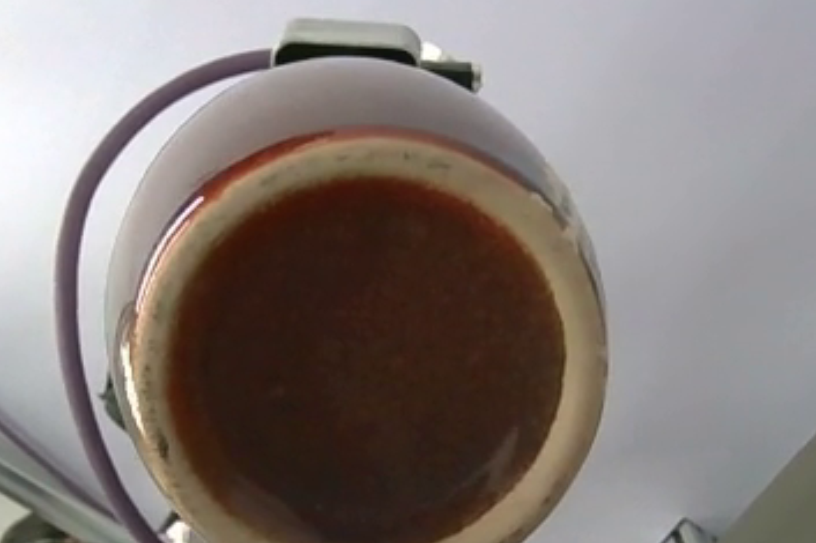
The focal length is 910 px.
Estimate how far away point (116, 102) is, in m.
0.682
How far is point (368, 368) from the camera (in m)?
0.089
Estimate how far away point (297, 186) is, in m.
0.080
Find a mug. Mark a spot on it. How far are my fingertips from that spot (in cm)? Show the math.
Where the fingertips would meet: at (374, 514), depth ≈ 14.9 cm
Mug: at (354, 301), depth ≈ 8.6 cm
Forward = object depth - fingertip depth = 8.6 - 14.9 = -6.3 cm
Right of the fingertips ≈ 0.0 cm
Down from the fingertips ≈ -2.9 cm
Total distance = √(forward² + right² + down²) = √((-6.3)² + 0.0² + (-2.9)²) = 6.9 cm
